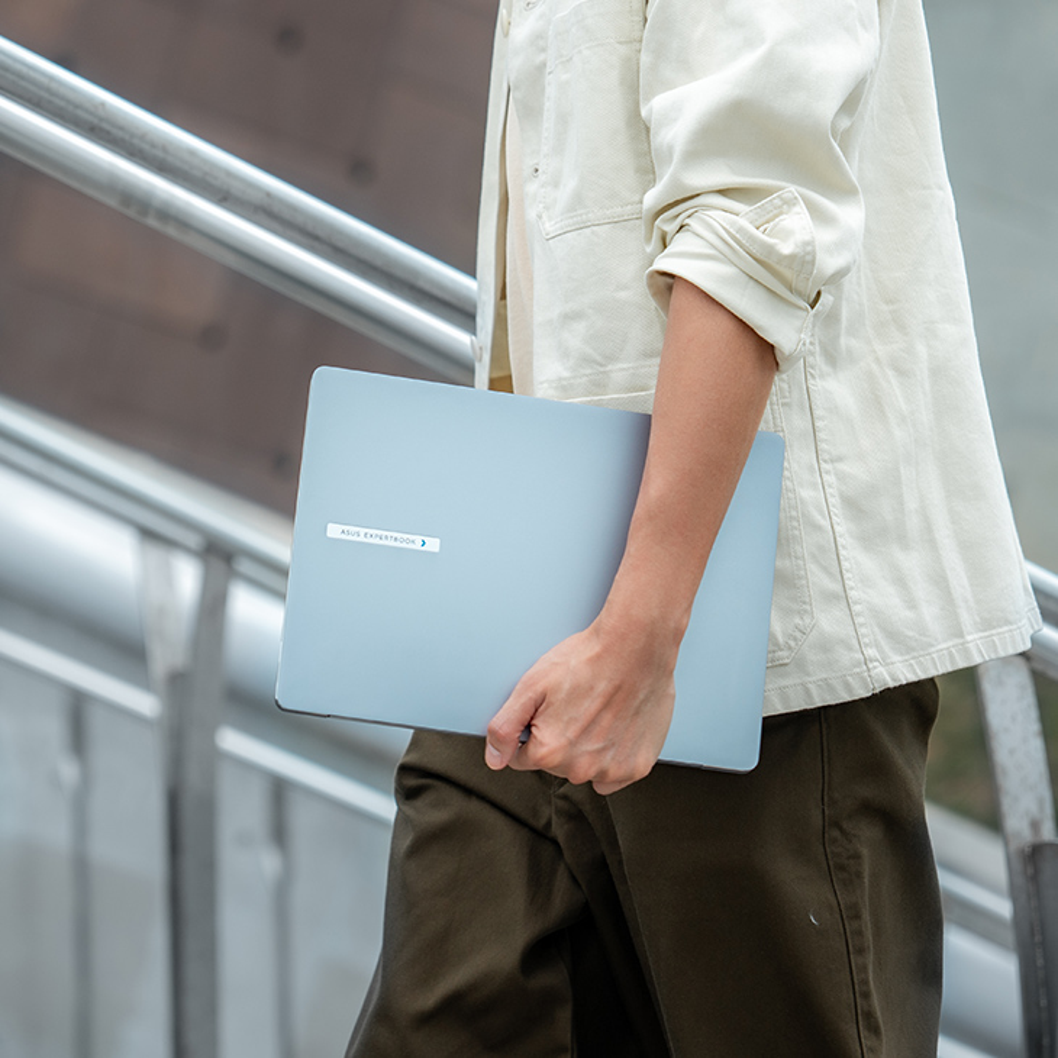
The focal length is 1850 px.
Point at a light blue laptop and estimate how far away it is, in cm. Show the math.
Location: (497, 560)
Opposite edges: (297, 521), (767, 612)
Apparent span = sqrt((767 - 297)**2 + (612 - 521)**2) = 479 px
Physical span ~ 30.8 cm
Distance = focal length * physical span / apparent span = 1850 * 30.8 / 479 = 119.0 cm
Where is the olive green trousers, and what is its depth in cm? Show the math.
Location: (668, 902)
Opposite edges: (386, 936), (934, 871)
Apparent span = sqrt((934 - 386)**2 + (936 - 871)**2) = 552 px
Physical span ~ 37.7 cm
Distance = focal length * physical span / apparent span = 1850 * 37.7 / 552 = 126.3 cm
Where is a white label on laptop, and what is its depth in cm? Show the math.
Location: (381, 536)
Opposite edges: (328, 529), (439, 545)
Apparent span = sqrt((439 - 328)**2 + (545 - 529)**2) = 112 px
Physical span ~ 7.2 cm
Distance = focal length * physical span / apparent span = 1850 * 7.2 / 112 = 118.9 cm
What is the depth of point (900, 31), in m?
1.29
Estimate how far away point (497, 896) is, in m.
1.28
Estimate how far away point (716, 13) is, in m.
1.16
